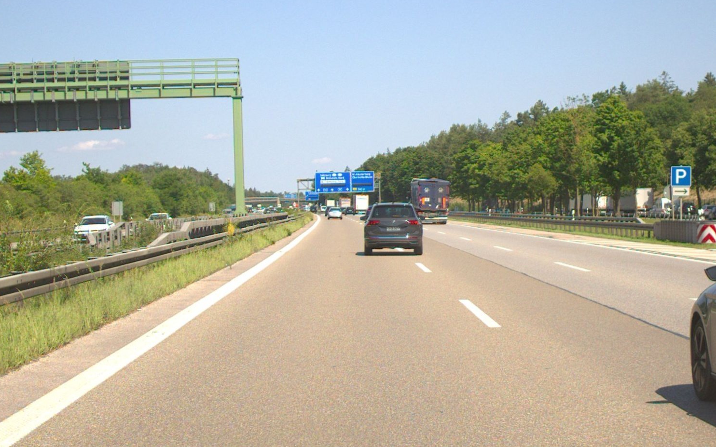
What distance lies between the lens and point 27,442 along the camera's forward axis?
1111 centimetres

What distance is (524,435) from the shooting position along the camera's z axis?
1152 centimetres

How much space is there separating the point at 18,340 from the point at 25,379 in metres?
0.87

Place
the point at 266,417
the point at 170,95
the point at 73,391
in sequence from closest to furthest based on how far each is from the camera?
the point at 266,417, the point at 73,391, the point at 170,95

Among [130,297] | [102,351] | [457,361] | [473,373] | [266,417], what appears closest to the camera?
[266,417]

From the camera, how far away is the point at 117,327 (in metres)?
20.5

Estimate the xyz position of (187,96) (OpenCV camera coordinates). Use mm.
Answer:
(-8165, -6054, 79315)

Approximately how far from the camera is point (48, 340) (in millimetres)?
16607

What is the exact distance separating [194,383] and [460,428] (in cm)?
368

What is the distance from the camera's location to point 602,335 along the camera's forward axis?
20104 millimetres

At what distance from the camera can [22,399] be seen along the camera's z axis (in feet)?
44.4

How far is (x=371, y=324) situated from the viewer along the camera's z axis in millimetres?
22324

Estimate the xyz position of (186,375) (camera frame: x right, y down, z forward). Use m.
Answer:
(-1.59, 1.41, 15.41)

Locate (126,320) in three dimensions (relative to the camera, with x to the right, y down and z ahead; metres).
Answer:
(-3.02, 1.26, 21.60)

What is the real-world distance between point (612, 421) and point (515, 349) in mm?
6341

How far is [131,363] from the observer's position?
656 inches

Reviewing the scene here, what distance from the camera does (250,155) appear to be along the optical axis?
79.3m

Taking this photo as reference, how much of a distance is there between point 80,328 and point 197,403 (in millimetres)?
5422

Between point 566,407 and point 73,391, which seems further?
point 73,391

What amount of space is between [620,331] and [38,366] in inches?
333

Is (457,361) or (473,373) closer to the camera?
(473,373)

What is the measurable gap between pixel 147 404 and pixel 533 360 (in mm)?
5127

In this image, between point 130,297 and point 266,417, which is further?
point 130,297
